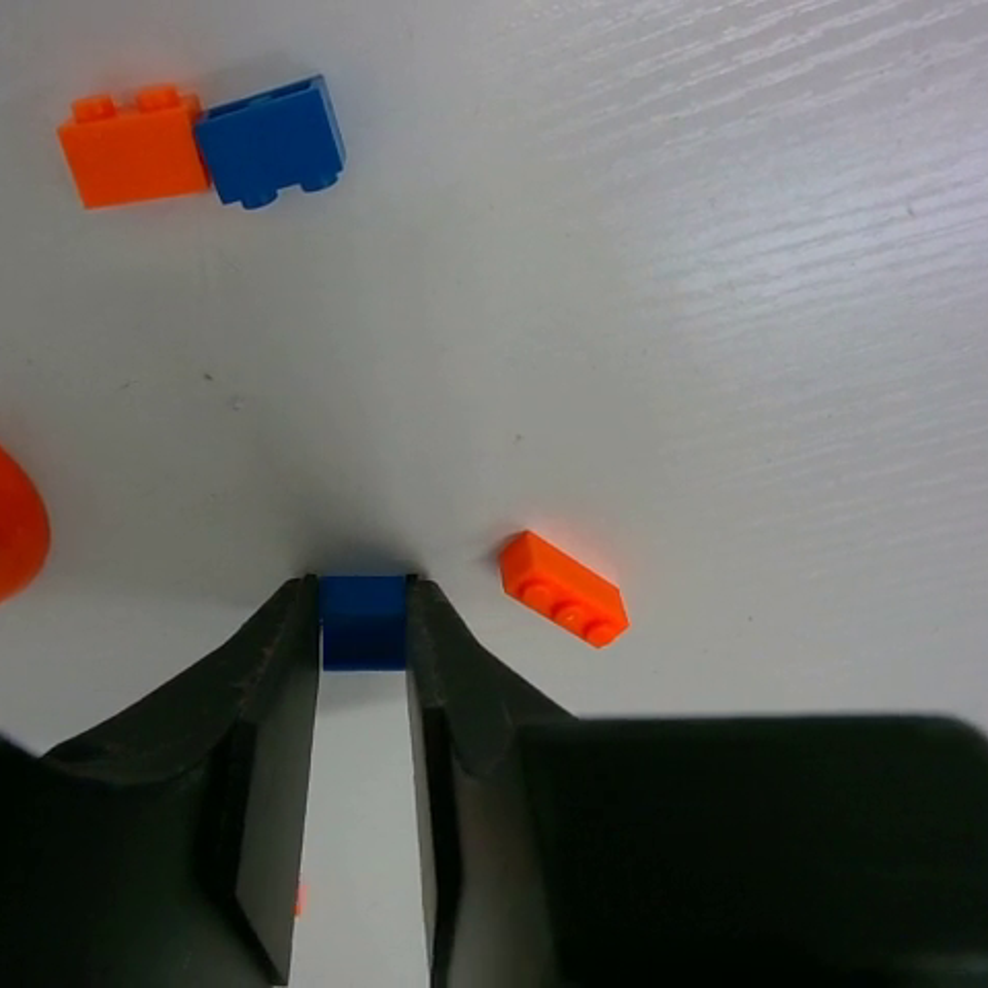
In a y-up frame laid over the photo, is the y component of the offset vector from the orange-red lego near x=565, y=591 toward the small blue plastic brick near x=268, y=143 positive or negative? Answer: positive
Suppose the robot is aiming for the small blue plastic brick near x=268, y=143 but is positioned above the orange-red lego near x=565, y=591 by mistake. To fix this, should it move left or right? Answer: left
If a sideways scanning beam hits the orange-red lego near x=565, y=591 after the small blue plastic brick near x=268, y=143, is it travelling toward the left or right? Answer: right
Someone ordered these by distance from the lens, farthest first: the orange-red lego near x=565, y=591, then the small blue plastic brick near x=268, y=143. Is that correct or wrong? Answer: correct
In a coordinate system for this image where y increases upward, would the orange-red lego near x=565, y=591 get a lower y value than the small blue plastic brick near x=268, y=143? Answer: yes
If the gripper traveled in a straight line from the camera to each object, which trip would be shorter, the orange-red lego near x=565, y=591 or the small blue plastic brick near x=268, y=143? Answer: the small blue plastic brick
